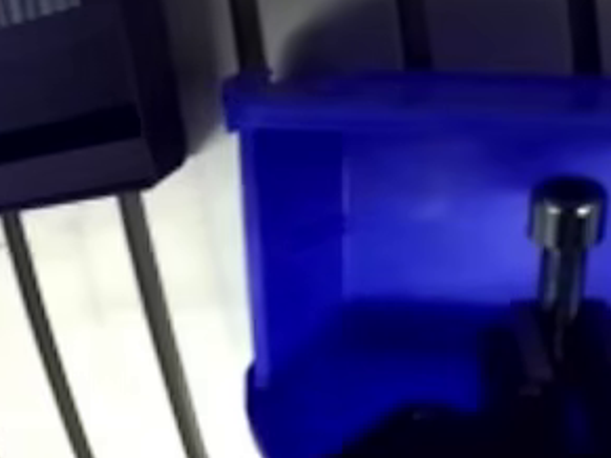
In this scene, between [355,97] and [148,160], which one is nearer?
[355,97]

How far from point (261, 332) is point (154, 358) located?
6.9cm

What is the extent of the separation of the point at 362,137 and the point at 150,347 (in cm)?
10.8

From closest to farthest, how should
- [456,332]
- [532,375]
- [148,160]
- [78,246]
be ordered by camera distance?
1. [532,375]
2. [148,160]
3. [456,332]
4. [78,246]

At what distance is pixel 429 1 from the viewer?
227 millimetres

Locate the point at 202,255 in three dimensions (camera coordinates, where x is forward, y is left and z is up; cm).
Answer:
(26.6, 3.4, -0.9)

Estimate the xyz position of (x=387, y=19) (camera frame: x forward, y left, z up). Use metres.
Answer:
(0.231, -0.023, 0.062)

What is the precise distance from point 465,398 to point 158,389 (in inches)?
4.55

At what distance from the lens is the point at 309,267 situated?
0.792ft

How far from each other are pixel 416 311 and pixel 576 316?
0.099 metres

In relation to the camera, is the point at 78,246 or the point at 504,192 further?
the point at 78,246

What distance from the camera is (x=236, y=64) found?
0.801 feet

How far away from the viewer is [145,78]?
0.225 m

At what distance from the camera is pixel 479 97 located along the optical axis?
0.189 meters

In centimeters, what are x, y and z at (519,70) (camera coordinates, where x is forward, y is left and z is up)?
(22.8, -6.2, 4.7)

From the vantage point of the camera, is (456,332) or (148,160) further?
(456,332)

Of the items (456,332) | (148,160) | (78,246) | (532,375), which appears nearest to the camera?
(532,375)

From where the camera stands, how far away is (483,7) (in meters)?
0.225

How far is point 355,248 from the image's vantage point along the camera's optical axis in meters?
0.255

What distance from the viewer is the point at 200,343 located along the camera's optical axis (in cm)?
27.7

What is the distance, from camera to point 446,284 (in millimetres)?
253

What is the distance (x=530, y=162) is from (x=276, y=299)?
0.086 m

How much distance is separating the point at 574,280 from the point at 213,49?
0.137 meters
